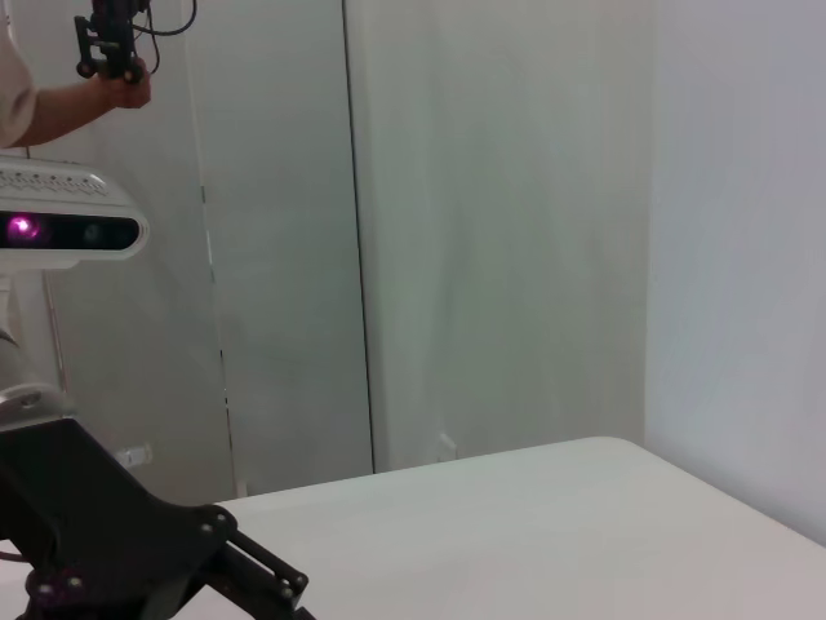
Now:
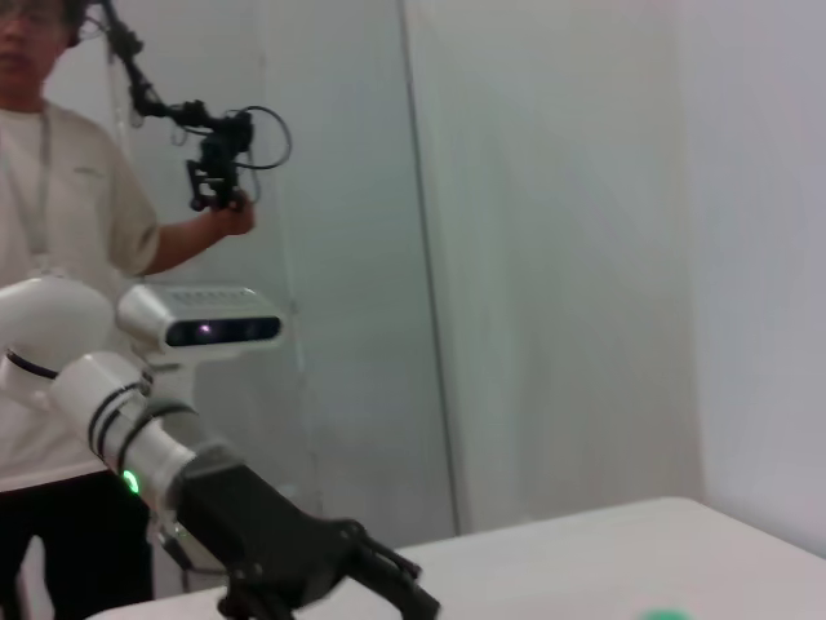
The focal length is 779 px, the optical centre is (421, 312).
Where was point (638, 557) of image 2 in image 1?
[569, 508]
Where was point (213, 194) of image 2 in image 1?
[103, 59]
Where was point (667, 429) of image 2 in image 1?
[599, 351]
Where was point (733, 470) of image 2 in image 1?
[677, 410]
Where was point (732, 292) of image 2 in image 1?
[699, 210]
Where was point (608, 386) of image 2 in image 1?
[539, 301]
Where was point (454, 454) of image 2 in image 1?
[372, 358]
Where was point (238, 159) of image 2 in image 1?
[135, 20]
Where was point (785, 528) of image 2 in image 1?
[731, 479]
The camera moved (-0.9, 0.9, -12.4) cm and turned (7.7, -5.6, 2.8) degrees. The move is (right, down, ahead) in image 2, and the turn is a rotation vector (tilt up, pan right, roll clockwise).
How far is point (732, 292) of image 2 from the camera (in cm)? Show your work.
Match in image 1: (699, 210)
Lens distortion: small
Corrected for the turn = (699, 210) rotated by (-7.7, 5.6, -2.8) degrees = (782, 298)
Parallax in x = 782 - 732 = 50 px
Pixels from centre = 782 - 421 = 361 px
Depth = (focal length * move right - pixels from centre * move ahead) / parallax = (779 * (-0.9) - 361 * (-12.4)) / 50 = (-701.1 - (-4476.4)) / 50 = 3775.3 / 50 = 75.5 cm
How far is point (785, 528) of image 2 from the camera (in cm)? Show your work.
Match in image 1: (731, 479)
Lens distortion: small
Corrected for the turn = (731, 479) rotated by (-7.7, 5.6, -2.8) degrees = (849, 584)
Parallax in x = 849 - 785 = 64 px
Pixels from centre = 849 - 421 = 428 px
Depth = (focal length * move right - pixels from centre * move ahead) / parallax = (779 * (-0.9) - 428 * (-12.4)) / 64 = (-701.1 - (-5307.2)) / 64 = 4606.1 / 64 = 72.0 cm
